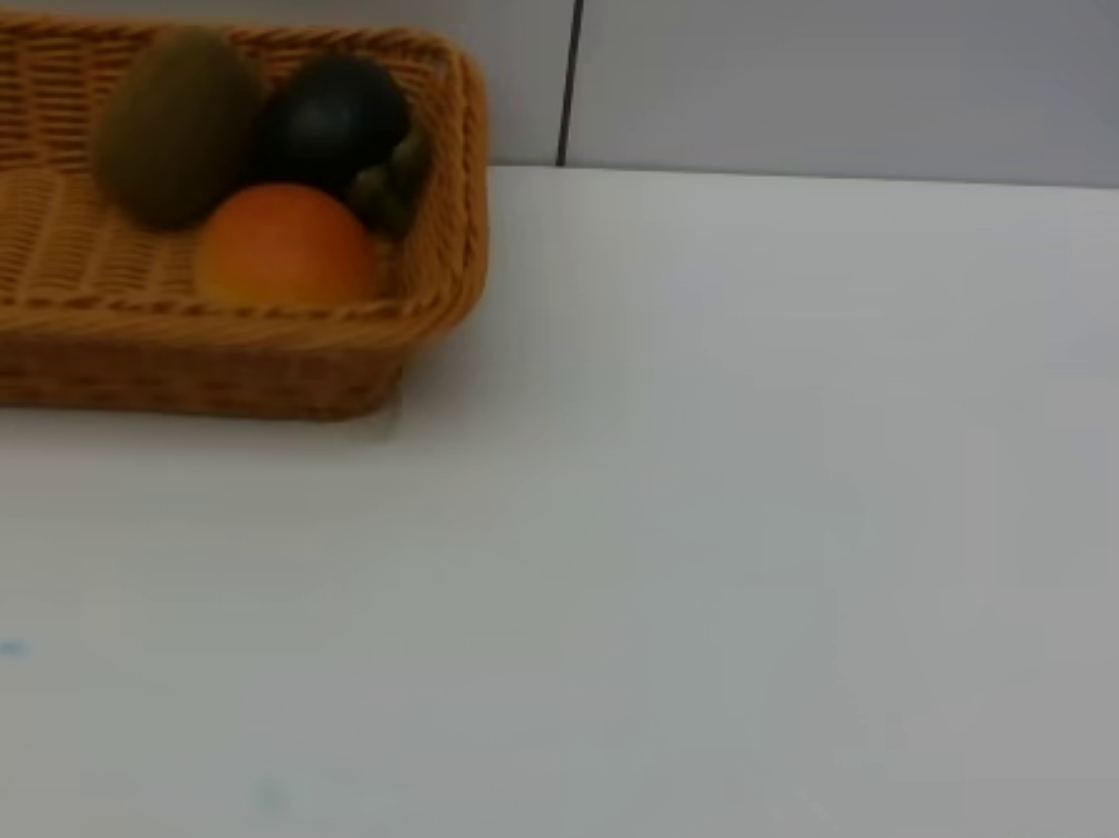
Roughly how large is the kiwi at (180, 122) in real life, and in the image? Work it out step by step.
True span: about 8.7 cm
Endpoints: (134, 218), (223, 38)
Apparent span = sqrt((223 - 134)^2 + (218 - 38)^2) = 201 px
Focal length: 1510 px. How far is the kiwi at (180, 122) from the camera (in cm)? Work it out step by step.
Depth = focal length * true span / apparent span = 1510 * 8.7 / 201 = 65.4 cm
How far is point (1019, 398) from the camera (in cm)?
62.3
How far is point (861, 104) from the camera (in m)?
0.713
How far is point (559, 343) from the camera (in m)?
0.645
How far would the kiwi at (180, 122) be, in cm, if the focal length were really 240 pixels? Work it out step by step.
Depth = focal length * true span / apparent span = 240 * 8.7 / 201 = 10.4 cm
